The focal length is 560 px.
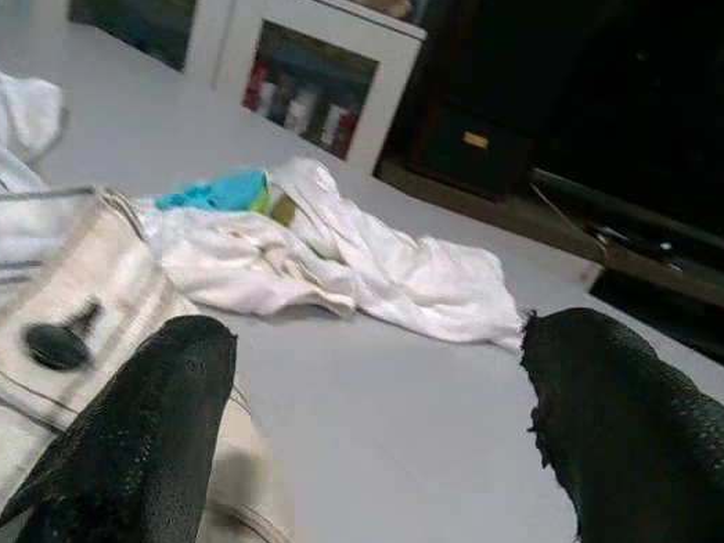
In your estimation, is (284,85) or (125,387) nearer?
(125,387)

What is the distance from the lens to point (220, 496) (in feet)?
0.451

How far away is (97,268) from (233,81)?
1.108m

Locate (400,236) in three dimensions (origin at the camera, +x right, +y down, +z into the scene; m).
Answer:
(0.033, -0.031, 0.496)

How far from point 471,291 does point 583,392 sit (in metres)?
0.422

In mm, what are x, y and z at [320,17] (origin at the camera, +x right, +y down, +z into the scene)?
(-84, -507, 1121)

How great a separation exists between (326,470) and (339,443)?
22 mm

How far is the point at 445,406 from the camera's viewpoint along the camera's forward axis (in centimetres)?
36.3

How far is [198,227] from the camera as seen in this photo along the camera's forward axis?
406mm

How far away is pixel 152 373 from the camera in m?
0.073

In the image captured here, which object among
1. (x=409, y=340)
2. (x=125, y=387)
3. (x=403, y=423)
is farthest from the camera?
(x=409, y=340)

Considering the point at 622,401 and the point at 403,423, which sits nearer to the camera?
the point at 622,401

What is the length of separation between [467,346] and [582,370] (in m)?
0.366

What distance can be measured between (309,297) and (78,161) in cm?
26.4

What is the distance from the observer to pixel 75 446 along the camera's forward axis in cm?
6.1

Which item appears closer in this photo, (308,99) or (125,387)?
(125,387)

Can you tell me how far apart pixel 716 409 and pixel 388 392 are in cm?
29.1

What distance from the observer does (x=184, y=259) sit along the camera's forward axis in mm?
367

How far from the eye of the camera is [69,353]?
14.4 cm

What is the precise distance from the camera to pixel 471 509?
0.954 ft

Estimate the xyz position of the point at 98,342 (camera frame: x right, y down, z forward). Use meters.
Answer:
(-0.073, 0.020, 0.152)

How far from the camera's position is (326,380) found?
342 mm

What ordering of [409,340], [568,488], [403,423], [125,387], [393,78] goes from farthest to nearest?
1. [393,78]
2. [409,340]
3. [403,423]
4. [568,488]
5. [125,387]
